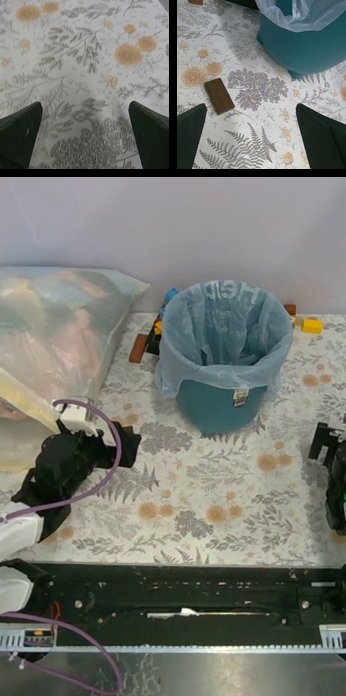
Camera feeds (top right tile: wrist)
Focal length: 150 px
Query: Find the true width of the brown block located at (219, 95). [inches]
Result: 1.3 in.
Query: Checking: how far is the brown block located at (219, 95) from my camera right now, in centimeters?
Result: 25.7 cm.
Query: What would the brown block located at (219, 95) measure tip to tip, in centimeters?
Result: 6.1 cm.
